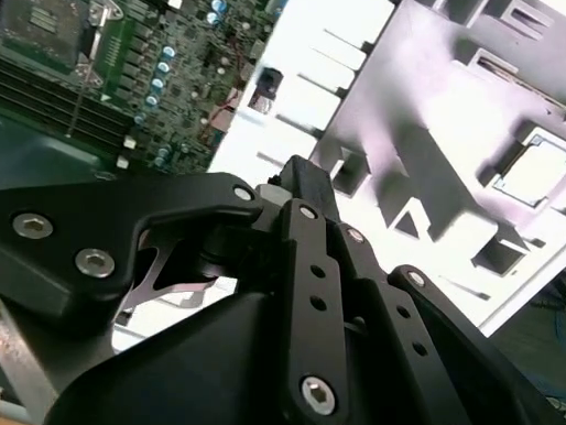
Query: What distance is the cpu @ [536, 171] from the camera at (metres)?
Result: Around 0.368 m
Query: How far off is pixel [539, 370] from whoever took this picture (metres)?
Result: Around 1.765 m
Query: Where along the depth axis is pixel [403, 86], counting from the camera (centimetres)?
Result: Around 34.7 cm
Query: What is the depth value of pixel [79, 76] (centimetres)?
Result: Around 33.0 cm
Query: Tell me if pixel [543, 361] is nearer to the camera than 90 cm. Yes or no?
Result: No
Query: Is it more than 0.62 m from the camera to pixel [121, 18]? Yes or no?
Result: No
